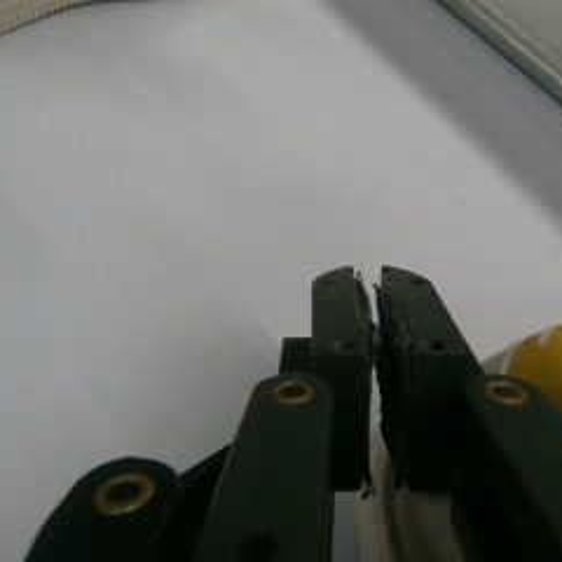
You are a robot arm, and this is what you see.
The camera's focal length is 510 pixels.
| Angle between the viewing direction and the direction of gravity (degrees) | 32 deg |
